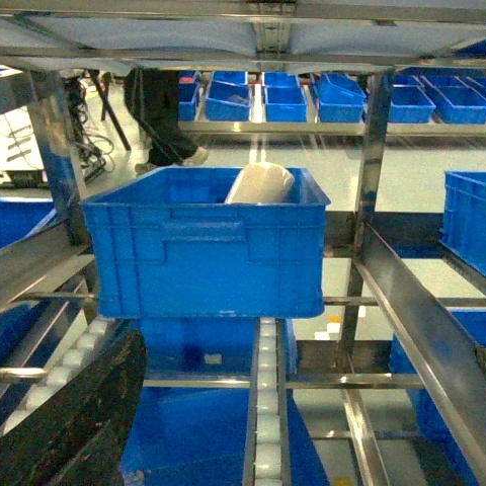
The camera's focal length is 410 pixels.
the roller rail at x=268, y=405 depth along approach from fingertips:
21.5 centimetres
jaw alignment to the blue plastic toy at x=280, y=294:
Blue plastic toy not visible
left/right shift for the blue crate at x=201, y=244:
Left: 10.9 centimetres
